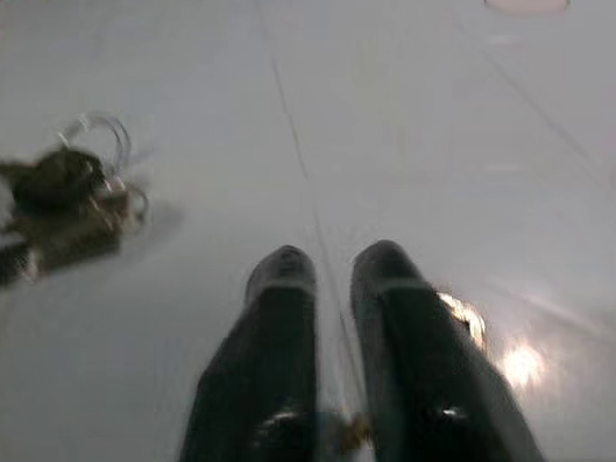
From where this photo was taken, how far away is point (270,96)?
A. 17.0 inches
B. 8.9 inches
B
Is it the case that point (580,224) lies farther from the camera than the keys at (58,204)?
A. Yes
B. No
B
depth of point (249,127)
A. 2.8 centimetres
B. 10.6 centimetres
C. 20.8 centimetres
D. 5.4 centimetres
C
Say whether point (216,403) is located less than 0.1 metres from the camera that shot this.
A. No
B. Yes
B
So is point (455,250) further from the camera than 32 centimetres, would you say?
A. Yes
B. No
B
